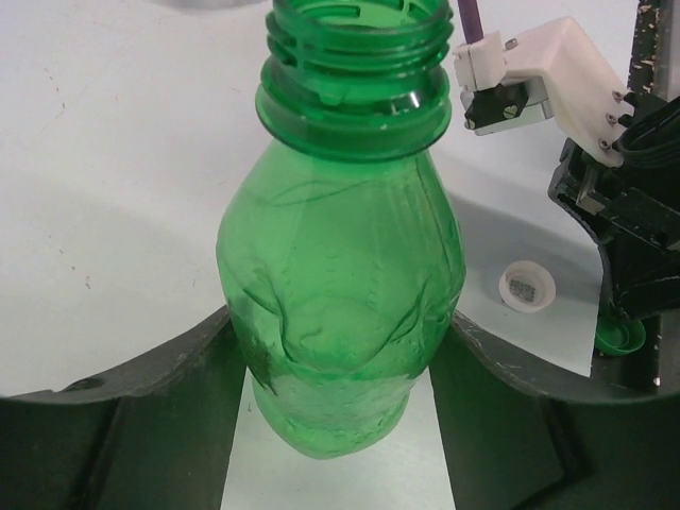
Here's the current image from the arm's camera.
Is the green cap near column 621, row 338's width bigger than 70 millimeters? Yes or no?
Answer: no
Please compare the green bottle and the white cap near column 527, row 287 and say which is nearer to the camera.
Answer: green bottle
